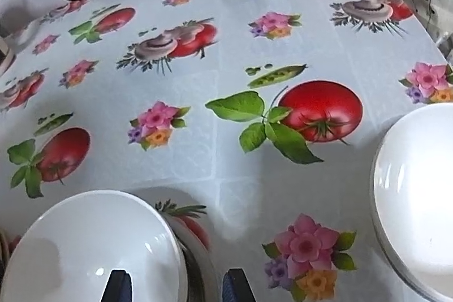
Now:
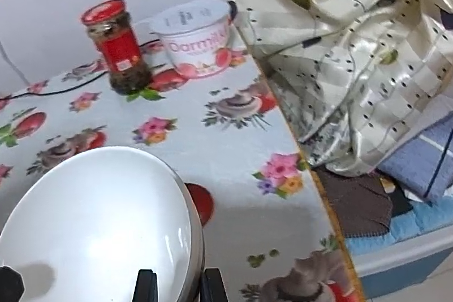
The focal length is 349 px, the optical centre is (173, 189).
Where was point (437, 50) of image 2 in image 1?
out of view
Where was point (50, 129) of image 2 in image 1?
[141, 23]
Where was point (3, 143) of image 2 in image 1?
[83, 40]
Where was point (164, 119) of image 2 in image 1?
[284, 15]
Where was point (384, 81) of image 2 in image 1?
out of view
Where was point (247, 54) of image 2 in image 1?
out of view
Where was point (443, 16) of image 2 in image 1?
out of view
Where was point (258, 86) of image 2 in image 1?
out of view
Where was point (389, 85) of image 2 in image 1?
out of view
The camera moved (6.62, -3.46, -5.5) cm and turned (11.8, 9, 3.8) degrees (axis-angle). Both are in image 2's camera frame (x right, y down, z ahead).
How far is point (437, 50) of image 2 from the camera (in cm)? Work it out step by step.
Match in image 1: out of view, so can't triangulate
Depth ≈ 34.3 cm
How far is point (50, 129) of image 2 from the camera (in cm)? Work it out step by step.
Match in image 1: (141, 23)
Lens distortion: too large to triangulate
Depth ≈ 50.9 cm
